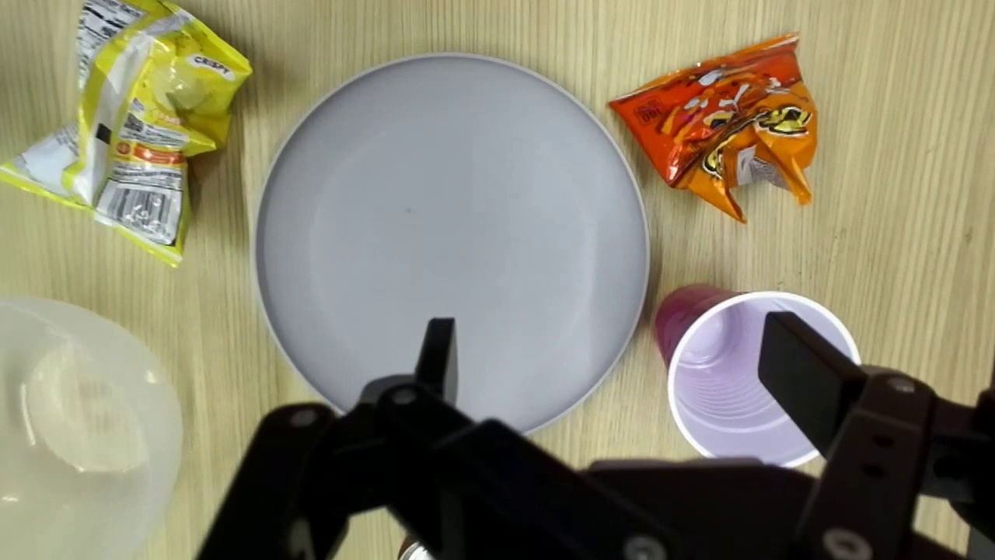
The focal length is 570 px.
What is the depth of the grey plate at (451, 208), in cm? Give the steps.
Physical size ~ 26.3 cm
Edges: (258, 214), (647, 261)
Apparent size = sqrt((647 - 258)**2 + (261 - 214)**2) = 392 px
Distance = focal length * physical size / apparent size = 570 * 26.3 / 392 = 38.2 cm
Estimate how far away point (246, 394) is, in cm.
41.6
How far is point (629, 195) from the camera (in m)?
0.371
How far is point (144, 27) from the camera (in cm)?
33.9
